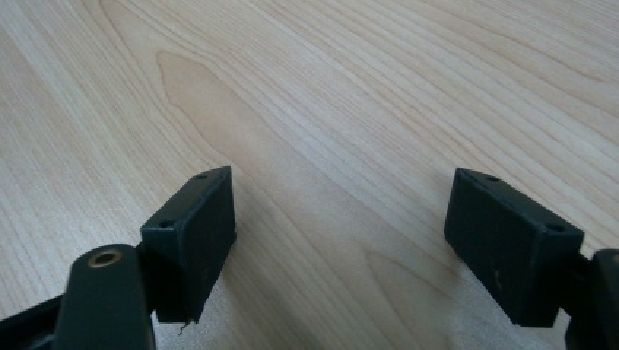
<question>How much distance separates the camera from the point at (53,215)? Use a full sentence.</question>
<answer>The distance from the camera to the point at (53,215) is 107 mm.</answer>
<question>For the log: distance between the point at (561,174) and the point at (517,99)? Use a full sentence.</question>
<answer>A straight line from the point at (561,174) to the point at (517,99) would be 35 mm long.</answer>
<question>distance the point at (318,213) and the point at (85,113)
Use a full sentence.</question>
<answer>The segment joining the point at (318,213) and the point at (85,113) has a length of 104 mm.</answer>
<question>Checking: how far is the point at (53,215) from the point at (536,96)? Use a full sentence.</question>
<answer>The direct distance between the point at (53,215) and the point at (536,96) works out to 188 mm.</answer>
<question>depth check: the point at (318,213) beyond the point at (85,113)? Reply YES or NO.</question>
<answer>NO.</answer>
